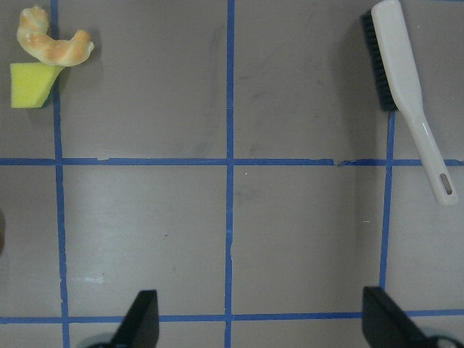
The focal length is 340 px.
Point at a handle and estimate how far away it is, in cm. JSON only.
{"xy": [442, 185], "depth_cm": 42.4}
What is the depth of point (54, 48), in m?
0.429
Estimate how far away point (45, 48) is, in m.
0.426
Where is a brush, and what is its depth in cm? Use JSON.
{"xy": [384, 25], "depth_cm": 43.2}
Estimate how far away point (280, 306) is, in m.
0.515
